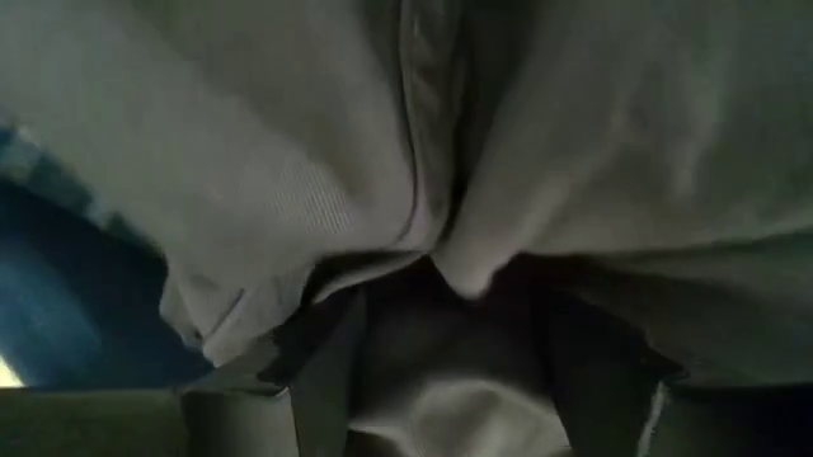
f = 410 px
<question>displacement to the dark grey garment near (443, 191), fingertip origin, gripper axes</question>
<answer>0.3 cm left, 3.3 cm up, 1.4 cm back</answer>
